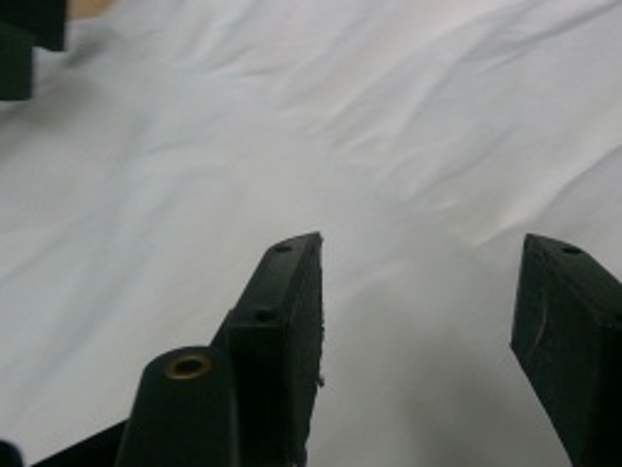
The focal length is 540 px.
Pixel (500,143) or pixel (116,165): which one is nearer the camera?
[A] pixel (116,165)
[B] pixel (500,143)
[B] pixel (500,143)
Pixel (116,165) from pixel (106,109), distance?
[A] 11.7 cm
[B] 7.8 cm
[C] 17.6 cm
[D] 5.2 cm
[D] 5.2 cm
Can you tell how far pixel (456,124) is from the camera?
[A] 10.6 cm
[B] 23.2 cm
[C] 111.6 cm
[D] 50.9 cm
[B] 23.2 cm
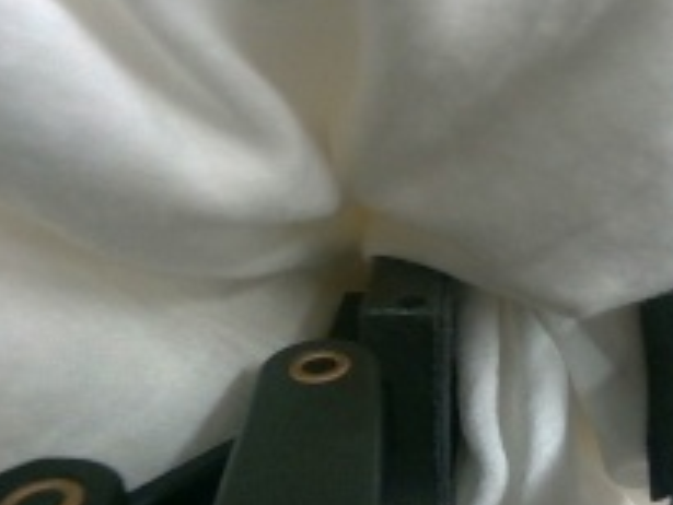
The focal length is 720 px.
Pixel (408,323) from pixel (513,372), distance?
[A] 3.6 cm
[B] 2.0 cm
[B] 2.0 cm
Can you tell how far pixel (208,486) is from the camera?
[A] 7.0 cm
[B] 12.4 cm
[A] 7.0 cm
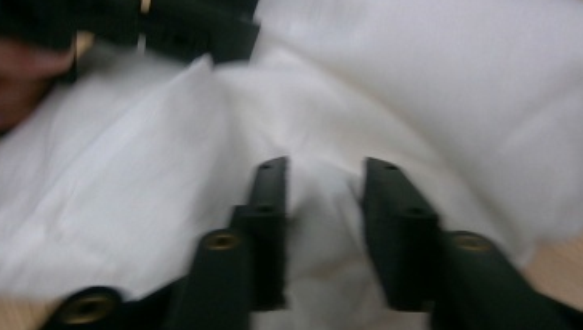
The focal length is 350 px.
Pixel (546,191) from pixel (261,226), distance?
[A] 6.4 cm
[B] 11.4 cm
[B] 11.4 cm
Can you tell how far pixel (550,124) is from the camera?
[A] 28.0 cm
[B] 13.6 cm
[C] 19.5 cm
[B] 13.6 cm
